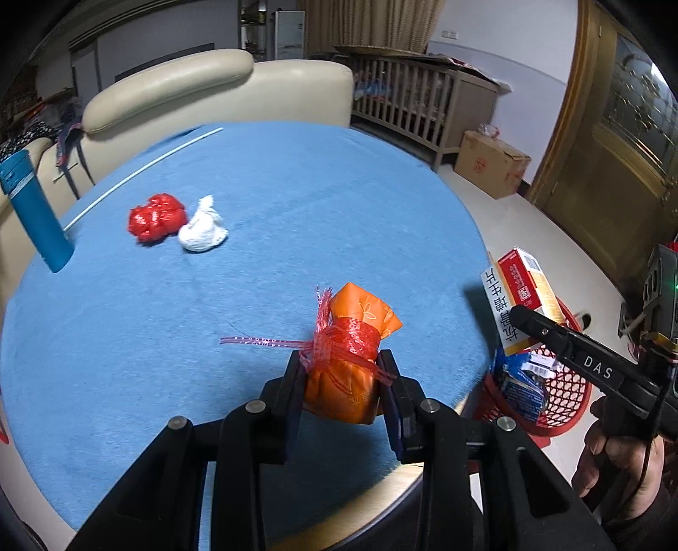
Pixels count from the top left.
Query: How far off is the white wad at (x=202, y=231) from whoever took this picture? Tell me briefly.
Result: Depth: 0.243 metres.
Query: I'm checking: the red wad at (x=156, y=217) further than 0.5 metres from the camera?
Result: No.
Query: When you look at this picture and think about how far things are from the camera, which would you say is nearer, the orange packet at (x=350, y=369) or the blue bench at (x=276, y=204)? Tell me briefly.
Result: The orange packet, I think.
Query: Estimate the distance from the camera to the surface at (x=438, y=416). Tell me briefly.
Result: That's 0.071 metres.
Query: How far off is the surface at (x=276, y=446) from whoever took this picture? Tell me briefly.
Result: It's about 0.065 metres away.
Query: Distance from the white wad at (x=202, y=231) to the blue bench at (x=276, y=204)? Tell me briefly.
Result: Close to 0.114 metres.
